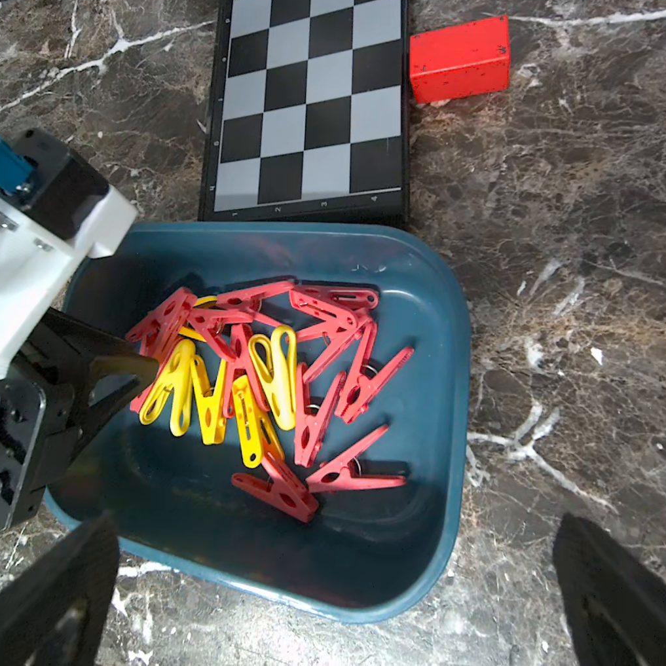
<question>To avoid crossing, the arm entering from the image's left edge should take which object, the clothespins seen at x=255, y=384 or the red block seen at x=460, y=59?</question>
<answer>The clothespins.</answer>
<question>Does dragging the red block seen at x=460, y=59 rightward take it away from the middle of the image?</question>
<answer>Yes.</answer>
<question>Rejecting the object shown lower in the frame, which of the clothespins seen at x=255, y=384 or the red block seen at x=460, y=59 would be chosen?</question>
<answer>The red block.</answer>
